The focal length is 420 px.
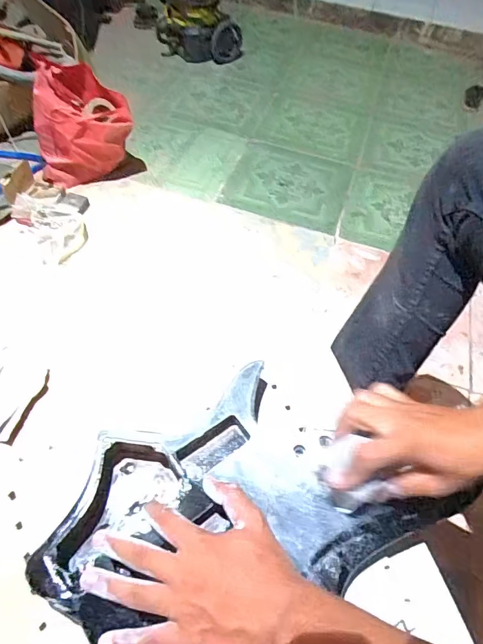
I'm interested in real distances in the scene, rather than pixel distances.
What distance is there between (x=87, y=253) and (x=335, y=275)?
0.68 meters

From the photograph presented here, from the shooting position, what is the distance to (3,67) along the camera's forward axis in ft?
3.93

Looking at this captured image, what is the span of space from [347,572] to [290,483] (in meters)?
0.09

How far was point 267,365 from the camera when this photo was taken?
103.8 cm

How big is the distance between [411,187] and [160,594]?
56.74 inches

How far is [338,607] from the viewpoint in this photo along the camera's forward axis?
0.29 m

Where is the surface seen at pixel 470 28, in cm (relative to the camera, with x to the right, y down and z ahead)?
(108.4, -138.5, 202.5)

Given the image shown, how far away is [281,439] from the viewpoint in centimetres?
43.8

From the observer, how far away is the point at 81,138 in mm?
1161

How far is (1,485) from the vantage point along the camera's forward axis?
16.64 inches

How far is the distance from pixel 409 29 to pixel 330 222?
135.2cm

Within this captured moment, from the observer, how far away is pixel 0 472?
0.43 m

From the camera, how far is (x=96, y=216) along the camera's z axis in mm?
1219

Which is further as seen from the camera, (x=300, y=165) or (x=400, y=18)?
(x=400, y=18)

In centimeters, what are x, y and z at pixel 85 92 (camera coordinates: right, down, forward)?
(-44.1, -64.8, 119.4)

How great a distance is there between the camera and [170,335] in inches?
41.51

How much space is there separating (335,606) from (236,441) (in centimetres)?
18.1

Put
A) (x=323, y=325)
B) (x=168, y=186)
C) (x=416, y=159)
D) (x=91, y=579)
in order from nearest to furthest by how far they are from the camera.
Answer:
(x=91, y=579) → (x=323, y=325) → (x=168, y=186) → (x=416, y=159)

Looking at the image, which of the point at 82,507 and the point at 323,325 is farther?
the point at 323,325

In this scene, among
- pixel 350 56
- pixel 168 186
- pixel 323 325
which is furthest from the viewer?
pixel 350 56

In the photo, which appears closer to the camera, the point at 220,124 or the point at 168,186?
the point at 168,186

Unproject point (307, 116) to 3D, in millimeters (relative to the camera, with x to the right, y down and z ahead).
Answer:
(256, -794, 1643)

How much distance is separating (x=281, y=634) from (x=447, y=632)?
0.18 meters
